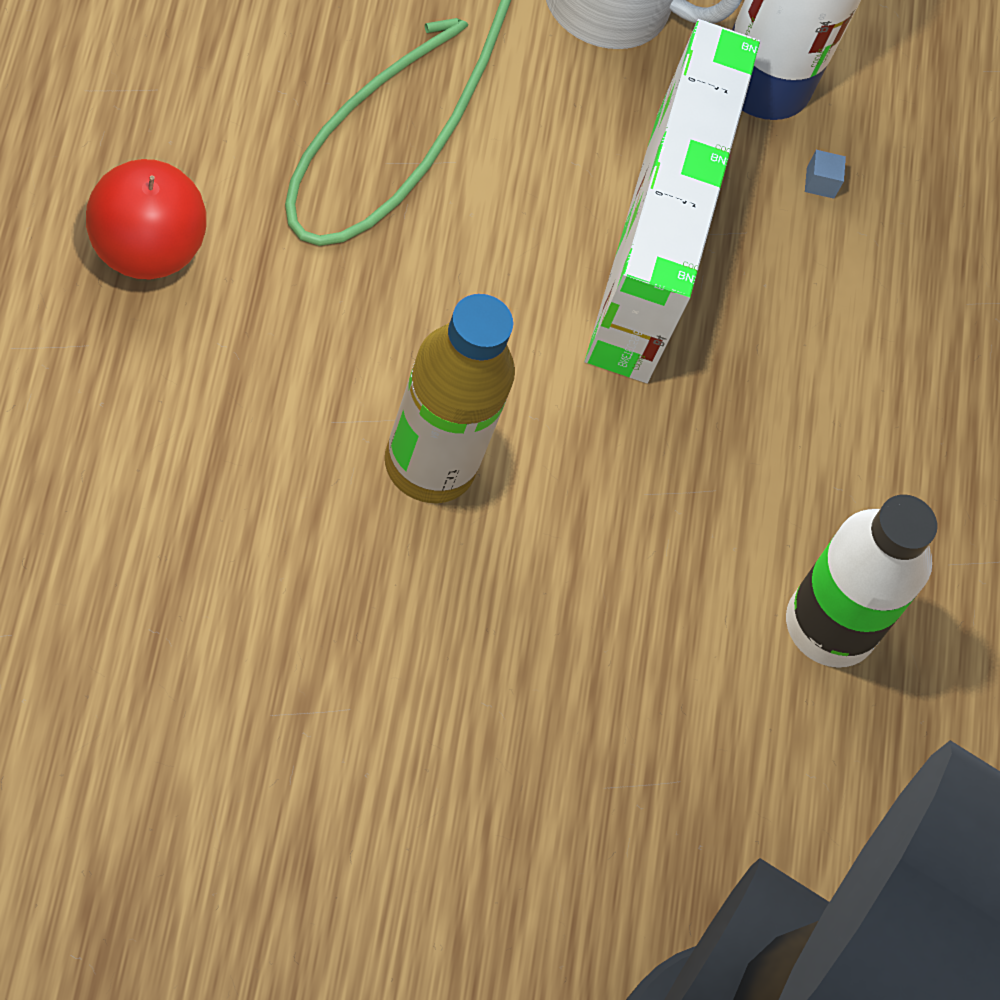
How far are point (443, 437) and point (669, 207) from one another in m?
0.184

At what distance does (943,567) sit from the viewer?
1.398m

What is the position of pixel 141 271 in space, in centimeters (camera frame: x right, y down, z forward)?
(-19.0, -12.1, 135.0)

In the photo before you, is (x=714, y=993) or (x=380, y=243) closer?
(x=714, y=993)

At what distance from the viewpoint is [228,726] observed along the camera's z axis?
127.2cm

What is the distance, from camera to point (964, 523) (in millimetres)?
1413

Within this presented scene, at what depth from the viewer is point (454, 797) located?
1.279 metres

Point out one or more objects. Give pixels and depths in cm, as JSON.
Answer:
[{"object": "bottle", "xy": [452, 402], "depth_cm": 126.2}]

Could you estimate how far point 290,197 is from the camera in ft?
4.648

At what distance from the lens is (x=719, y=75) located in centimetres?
140.5

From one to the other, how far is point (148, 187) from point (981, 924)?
0.767 meters

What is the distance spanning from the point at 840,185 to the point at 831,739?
345 millimetres

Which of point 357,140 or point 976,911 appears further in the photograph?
point 357,140

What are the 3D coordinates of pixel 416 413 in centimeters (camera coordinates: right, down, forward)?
(-4.2, -4.4, 128.8)

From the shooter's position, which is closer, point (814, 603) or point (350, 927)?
point (350, 927)

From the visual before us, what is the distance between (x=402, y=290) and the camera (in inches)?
55.52

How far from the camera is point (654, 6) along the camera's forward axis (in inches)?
58.66

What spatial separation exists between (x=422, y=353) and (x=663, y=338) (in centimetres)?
16.4
